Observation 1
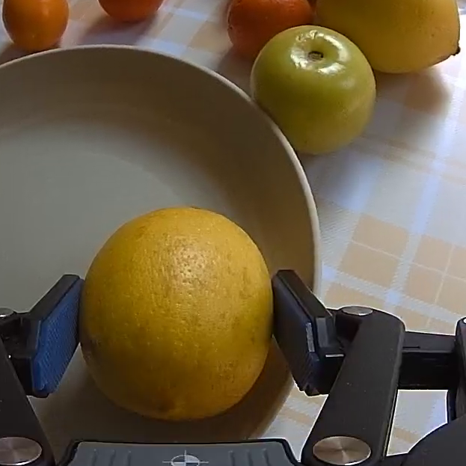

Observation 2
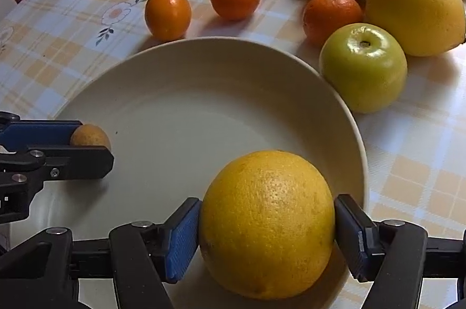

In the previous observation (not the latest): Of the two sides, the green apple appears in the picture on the right.
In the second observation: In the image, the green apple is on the right.
